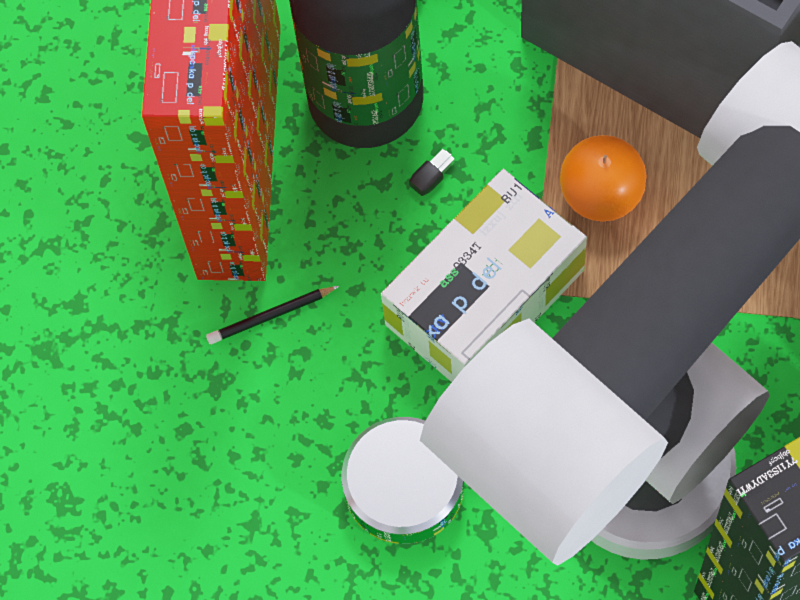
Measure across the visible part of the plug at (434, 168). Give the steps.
Physical size ≈ 3.8 cm
Edge pixels: (414, 189), (450, 154)
Size in pixels = sqrt((450 - 414)^2 + (189 - 154)^2) = 50 px
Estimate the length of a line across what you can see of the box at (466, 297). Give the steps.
Physical size ≈ 14.1 cm
Edge pixels: (416, 350), (553, 209)
Size in pixels = sqrt((553 - 416)^2 + (350 - 209)^2) = 197 px
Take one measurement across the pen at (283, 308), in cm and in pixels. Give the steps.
Physical size ≈ 10.3 cm
Edge pixels: (208, 339), (338, 286)
Size in pixels = sqrt((338 - 208)^2 + (339 - 286)^2) = 140 px
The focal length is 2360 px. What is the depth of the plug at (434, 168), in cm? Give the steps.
Depth = focal length * physical size / size in pixels = 2360 * 3.8 / 50 = 179.4 cm
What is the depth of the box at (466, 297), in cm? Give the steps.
Depth = focal length * physical size / size in pixels = 2360 * 14.1 / 197 = 168.9 cm
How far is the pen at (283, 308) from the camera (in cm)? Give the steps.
Depth = focal length * physical size / size in pixels = 2360 * 10.3 / 140 = 173.6 cm
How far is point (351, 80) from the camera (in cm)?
165.8
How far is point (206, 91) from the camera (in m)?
1.47
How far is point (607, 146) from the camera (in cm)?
169.5
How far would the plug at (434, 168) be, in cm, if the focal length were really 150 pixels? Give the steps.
Depth = focal length * physical size / size in pixels = 150 * 3.8 / 50 = 11.4 cm
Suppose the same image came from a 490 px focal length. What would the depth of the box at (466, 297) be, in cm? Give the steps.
Depth = focal length * physical size / size in pixels = 490 * 14.1 / 197 = 35.1 cm
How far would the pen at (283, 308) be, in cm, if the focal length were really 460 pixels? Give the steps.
Depth = focal length * physical size / size in pixels = 460 * 10.3 / 140 = 33.8 cm
